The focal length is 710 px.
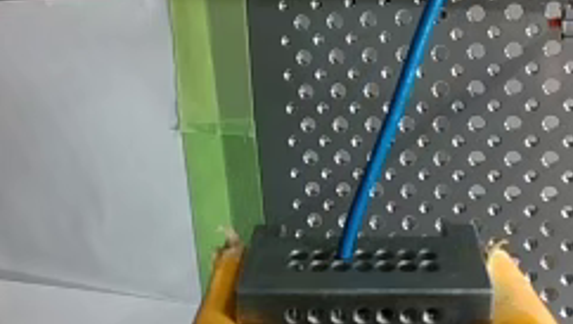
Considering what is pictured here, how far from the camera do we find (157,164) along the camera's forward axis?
1.551ft

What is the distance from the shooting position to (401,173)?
0.41m

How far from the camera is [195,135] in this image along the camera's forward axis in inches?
17.99

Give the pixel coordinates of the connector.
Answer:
(365, 275)

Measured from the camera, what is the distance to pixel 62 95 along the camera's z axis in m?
0.49

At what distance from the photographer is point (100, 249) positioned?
0.51m

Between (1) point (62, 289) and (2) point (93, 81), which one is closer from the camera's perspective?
(2) point (93, 81)

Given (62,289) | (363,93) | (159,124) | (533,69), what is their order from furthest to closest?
(62,289), (159,124), (363,93), (533,69)

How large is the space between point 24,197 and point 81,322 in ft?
0.32

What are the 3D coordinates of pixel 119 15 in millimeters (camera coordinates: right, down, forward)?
(-103, -91, 458)

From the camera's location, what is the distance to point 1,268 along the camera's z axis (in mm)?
549

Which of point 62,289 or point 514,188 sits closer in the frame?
point 514,188

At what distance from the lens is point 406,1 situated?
15.46 inches

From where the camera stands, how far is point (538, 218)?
15.47 inches

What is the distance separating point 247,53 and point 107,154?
12.4cm

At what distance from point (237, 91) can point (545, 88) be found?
181 mm

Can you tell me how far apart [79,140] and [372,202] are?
20.4 cm

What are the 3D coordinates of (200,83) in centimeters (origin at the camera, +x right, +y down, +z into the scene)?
(-5.3, -4.8, 44.8)
